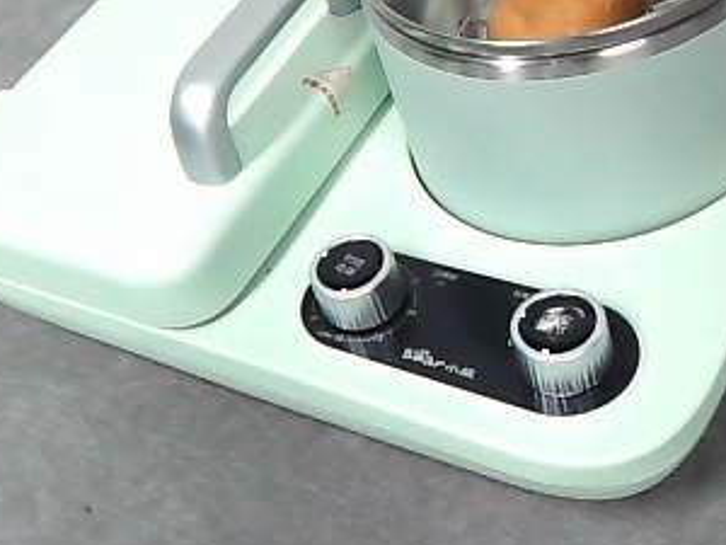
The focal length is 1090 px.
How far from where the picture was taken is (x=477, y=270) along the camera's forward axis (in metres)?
0.418

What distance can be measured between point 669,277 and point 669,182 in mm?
34

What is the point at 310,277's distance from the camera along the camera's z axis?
0.414 m

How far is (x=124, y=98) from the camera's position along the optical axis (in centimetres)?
49.4

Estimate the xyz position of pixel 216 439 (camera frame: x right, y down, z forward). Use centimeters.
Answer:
(-6.3, 7.2, 46.5)

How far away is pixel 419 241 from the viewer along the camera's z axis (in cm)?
43.6

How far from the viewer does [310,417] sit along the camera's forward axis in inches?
18.12

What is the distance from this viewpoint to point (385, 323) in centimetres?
40.9

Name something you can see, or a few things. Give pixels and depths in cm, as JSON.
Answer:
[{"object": "small steamer", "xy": [582, 124], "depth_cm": 37.0}]

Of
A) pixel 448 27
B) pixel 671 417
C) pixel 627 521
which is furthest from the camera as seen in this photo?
pixel 448 27

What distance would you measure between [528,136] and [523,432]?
10.1 cm

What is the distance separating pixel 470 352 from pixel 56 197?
0.631ft

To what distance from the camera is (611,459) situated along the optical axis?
0.352m

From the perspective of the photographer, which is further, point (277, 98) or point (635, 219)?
point (277, 98)

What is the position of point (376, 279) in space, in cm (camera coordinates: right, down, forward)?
(0.5, 0.3, 40.2)

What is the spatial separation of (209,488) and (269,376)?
65 mm

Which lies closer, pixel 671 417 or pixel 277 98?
pixel 671 417

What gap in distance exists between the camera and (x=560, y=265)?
0.408 metres
